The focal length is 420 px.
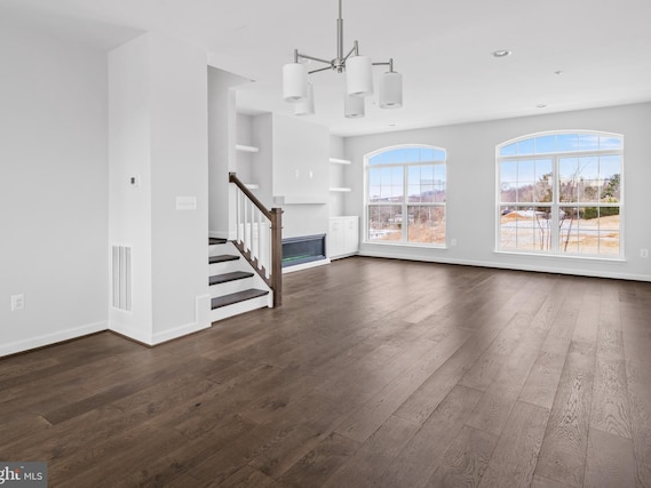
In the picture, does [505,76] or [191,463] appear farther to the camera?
[505,76]

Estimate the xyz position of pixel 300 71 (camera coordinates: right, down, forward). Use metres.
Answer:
(-0.16, -1.08, 2.65)

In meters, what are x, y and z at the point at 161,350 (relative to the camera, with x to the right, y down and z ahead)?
(-1.33, 0.87, 3.46)

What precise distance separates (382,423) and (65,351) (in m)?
2.70

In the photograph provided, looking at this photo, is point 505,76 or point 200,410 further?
point 505,76

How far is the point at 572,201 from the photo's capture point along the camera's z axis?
22.4 feet

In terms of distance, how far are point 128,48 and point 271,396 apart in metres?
3.16

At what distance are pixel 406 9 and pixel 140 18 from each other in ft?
6.66

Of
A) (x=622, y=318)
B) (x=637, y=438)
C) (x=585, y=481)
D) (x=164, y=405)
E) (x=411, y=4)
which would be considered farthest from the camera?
(x=622, y=318)

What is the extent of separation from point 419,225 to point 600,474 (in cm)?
689

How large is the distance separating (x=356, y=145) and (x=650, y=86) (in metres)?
5.18

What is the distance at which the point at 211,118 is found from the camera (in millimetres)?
5312

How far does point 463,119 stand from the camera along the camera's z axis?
24.0 feet

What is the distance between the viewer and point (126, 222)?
3791 mm

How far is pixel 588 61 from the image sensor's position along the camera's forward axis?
170 inches

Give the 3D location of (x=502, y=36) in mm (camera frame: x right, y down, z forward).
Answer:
(1554, -1824, 3658)

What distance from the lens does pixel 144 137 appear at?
356cm

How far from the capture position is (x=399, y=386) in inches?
106

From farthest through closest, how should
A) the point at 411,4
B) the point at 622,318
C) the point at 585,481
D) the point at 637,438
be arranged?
the point at 622,318 > the point at 411,4 > the point at 637,438 > the point at 585,481

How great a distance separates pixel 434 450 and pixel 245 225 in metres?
3.59

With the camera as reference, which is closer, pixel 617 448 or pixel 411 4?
pixel 617 448

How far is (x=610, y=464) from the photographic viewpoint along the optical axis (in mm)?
1856

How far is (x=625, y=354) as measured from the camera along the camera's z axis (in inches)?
126
